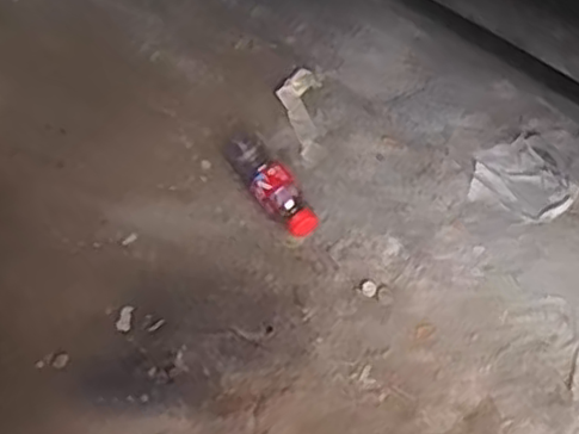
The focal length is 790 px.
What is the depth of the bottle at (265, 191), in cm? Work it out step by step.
Edges: (232, 134), (312, 233)
Actual size ≈ 14.5 cm
Size in the image = sqrt((312 - 232)^2 + (233 - 134)^2) = 127 px
Depth = focal length * actual size / size in the image = 790 * 14.5 / 127 = 90.2 cm
